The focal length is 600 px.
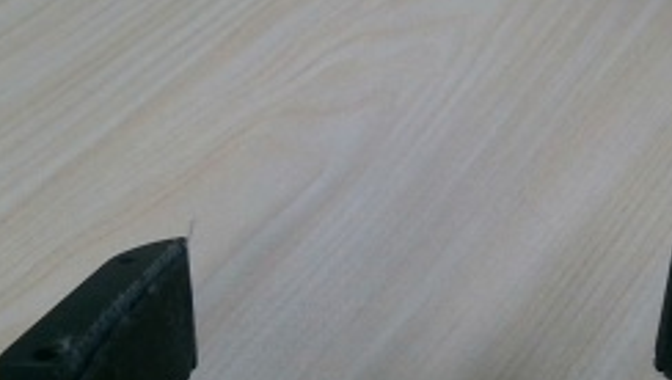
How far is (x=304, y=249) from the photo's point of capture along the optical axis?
16.0 cm

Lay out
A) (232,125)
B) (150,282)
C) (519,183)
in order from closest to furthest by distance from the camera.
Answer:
(150,282), (519,183), (232,125)

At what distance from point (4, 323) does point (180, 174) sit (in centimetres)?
6.0

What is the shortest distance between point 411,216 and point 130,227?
78mm

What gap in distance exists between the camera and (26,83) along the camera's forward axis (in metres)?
0.20

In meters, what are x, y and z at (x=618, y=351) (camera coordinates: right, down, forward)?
(0.068, 0.039, 0.136)

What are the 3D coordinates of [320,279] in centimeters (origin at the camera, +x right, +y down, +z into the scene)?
(-0.4, 2.3, 15.4)

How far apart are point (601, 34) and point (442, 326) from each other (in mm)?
110

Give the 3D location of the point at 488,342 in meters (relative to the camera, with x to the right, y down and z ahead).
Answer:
(0.037, 0.037, 0.141)

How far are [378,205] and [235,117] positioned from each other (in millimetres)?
54

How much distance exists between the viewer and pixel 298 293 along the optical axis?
0.15 meters

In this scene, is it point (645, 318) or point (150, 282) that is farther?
point (645, 318)

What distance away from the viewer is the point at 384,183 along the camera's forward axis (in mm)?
168

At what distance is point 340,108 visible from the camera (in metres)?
0.18

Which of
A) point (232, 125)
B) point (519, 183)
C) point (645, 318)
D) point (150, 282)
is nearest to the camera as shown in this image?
point (150, 282)

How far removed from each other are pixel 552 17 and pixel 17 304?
17.9 cm

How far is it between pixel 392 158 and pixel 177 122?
67 mm

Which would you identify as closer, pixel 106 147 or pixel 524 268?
pixel 524 268

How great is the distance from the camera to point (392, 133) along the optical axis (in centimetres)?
17.6

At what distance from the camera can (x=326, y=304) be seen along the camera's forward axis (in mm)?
151

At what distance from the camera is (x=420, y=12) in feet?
0.66

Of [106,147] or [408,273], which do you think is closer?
[408,273]

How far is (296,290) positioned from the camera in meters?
0.15
